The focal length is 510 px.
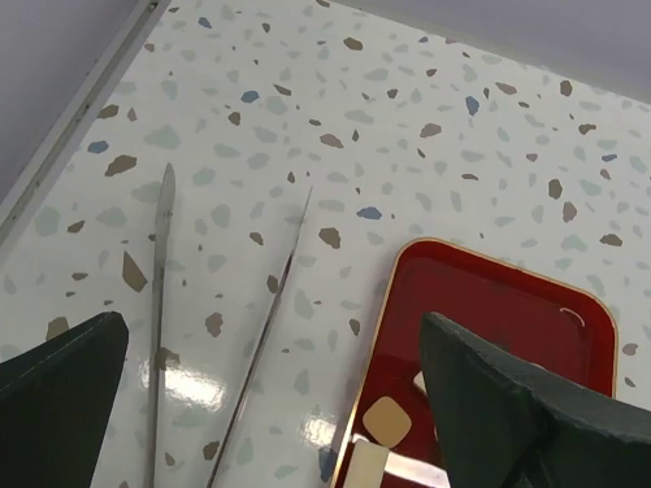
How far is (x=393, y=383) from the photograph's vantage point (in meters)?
0.347

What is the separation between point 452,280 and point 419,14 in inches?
11.13

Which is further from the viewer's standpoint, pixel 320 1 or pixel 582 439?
pixel 320 1

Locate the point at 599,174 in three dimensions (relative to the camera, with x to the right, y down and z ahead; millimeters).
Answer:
(239, -61, 453)

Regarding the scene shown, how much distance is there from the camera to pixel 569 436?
0.071 m

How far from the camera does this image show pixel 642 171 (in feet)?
1.515

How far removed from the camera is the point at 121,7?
1.556ft

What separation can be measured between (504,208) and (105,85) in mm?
350

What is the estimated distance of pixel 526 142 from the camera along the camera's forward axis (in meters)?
0.456

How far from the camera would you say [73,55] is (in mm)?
425

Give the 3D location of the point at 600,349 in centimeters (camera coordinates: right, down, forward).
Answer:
(19.7, 7.6, 37.2)

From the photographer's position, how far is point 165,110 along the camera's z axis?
41.2 cm

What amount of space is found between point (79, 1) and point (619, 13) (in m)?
0.471

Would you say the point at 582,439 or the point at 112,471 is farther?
the point at 112,471

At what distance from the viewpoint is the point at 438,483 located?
0.325 m

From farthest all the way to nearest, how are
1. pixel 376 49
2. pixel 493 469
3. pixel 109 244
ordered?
pixel 376 49 > pixel 109 244 > pixel 493 469

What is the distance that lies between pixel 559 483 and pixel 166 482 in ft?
0.934

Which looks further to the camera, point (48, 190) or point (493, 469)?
point (48, 190)

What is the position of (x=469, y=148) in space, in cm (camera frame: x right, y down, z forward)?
(12.4, -8.3, 44.3)

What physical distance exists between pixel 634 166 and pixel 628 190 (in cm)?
2.8

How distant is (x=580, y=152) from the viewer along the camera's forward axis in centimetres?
46.0

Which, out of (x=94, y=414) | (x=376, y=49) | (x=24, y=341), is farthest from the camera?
(x=376, y=49)

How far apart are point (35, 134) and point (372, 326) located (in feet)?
1.038
